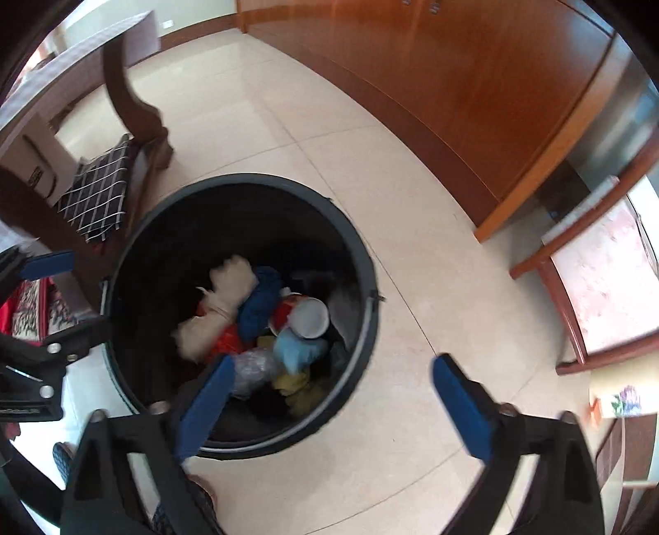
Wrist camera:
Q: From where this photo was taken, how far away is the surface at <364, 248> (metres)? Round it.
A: The camera sees the surface at <364, 248> at a depth of 0.19 metres.
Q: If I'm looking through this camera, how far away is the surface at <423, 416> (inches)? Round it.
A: From the viewpoint of this photo, the surface at <423, 416> is 14 inches away.
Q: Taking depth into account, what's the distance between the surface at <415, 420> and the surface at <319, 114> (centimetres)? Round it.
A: Going straight from the surface at <415, 420> to the surface at <319, 114> covers 81 centimetres.
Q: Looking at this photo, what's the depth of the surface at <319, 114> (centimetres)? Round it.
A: The surface at <319, 114> is at a depth of 64 centimetres.
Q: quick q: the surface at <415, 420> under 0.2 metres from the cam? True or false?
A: false
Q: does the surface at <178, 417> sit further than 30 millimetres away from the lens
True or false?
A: true
